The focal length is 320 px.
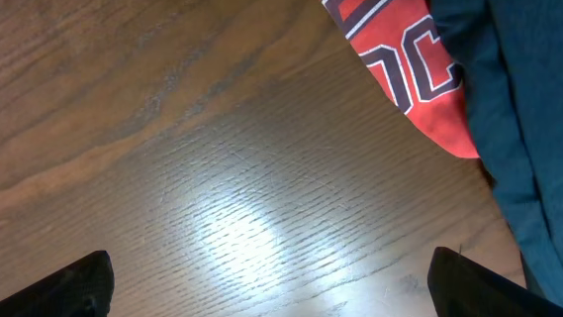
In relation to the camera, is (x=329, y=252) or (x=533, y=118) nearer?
(x=533, y=118)

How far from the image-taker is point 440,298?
8.7 centimetres

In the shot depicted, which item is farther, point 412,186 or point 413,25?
point 412,186

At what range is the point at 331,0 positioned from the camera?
0.181m

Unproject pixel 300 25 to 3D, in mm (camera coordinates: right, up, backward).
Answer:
(11, 80, -192)

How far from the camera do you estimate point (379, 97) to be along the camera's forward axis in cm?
20.9

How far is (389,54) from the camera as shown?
0.190 meters

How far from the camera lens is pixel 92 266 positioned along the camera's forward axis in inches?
3.40

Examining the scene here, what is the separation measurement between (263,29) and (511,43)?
5.12 inches

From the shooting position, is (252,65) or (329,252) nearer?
(252,65)

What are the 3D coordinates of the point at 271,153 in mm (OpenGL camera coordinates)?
(-7, 4, -216)

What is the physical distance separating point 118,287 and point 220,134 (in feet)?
0.489

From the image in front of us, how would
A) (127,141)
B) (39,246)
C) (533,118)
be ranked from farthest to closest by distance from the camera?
(39,246) → (127,141) → (533,118)

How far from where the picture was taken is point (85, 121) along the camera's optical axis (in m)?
0.202

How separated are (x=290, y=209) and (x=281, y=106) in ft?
0.243

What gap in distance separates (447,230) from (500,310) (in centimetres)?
19.7

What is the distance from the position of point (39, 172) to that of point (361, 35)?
0.228m

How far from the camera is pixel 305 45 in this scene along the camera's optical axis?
0.196m

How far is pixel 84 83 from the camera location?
0.195 meters

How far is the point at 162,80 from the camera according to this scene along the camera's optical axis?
197mm

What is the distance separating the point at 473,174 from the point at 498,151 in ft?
0.131

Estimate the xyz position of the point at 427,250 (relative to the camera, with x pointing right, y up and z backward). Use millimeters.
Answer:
(112, -70, -249)

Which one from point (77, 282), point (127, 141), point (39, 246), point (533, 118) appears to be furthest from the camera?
point (39, 246)
